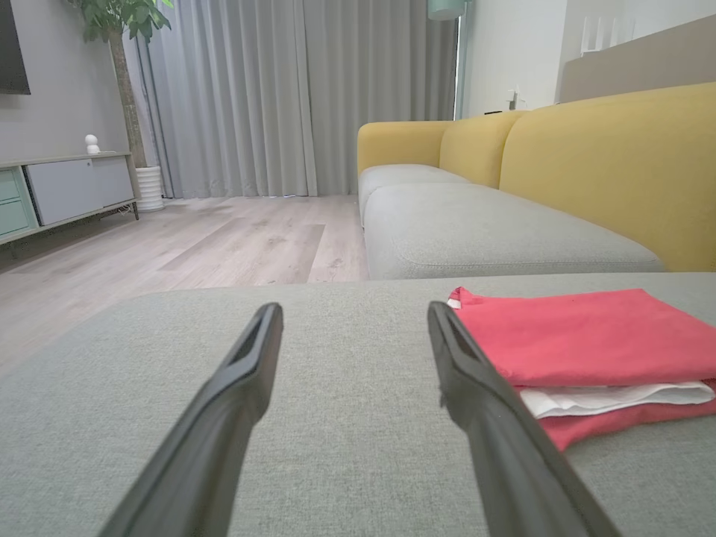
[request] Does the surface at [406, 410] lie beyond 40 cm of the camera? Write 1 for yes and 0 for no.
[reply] 0
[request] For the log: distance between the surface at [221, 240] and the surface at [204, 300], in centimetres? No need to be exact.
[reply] 184
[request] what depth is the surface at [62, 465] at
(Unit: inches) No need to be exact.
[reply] 9
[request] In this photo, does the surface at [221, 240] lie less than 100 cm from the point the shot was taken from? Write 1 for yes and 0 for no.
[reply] 0
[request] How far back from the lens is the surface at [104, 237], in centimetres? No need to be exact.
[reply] 230
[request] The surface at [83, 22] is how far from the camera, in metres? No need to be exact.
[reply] 2.69
